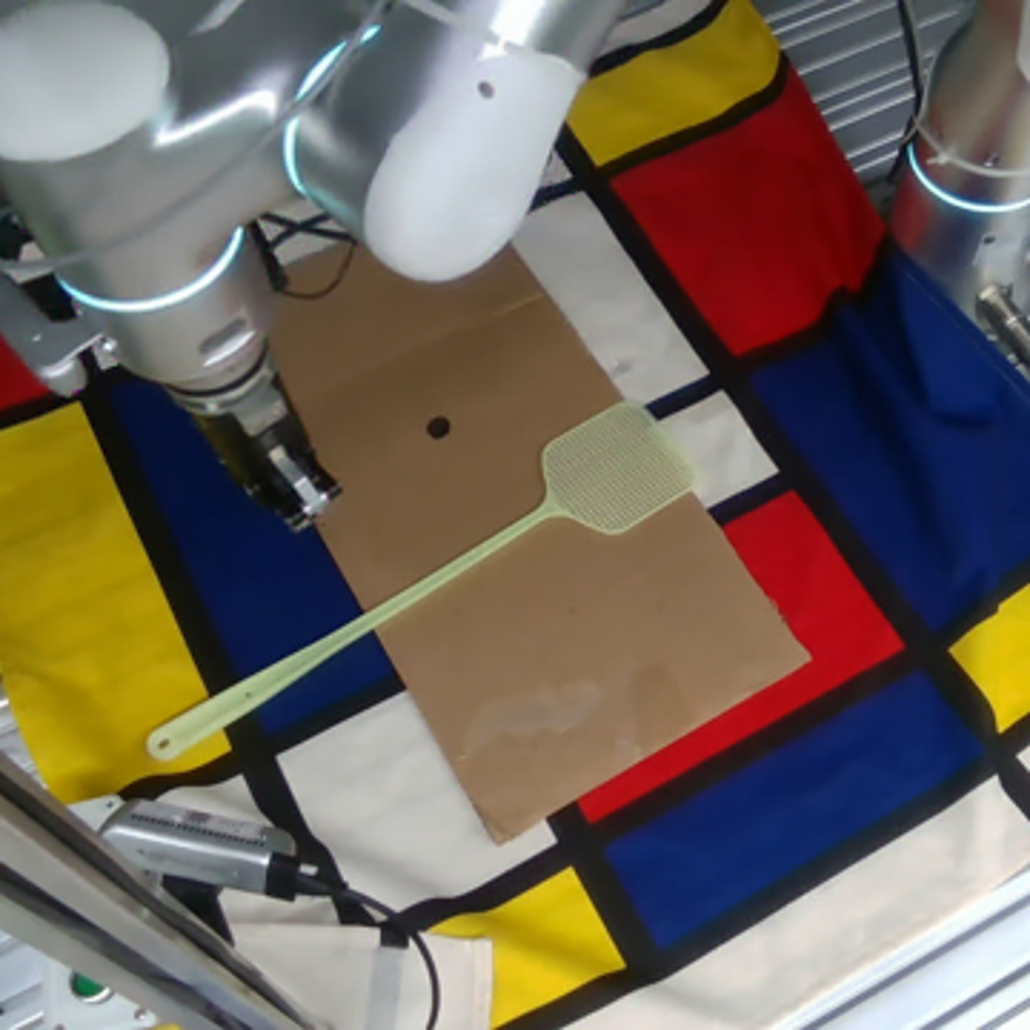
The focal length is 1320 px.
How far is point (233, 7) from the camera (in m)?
0.62
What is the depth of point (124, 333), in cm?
69.8
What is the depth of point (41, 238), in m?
0.64
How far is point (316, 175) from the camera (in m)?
0.63
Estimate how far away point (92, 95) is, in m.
0.56
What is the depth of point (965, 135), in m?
1.02
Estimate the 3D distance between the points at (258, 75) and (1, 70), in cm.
10.9
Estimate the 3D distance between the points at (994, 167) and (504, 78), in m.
0.56
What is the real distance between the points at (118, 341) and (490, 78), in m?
0.27
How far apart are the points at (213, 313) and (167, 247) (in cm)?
5.9
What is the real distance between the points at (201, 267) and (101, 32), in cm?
14.1
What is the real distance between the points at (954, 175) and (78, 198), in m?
0.69
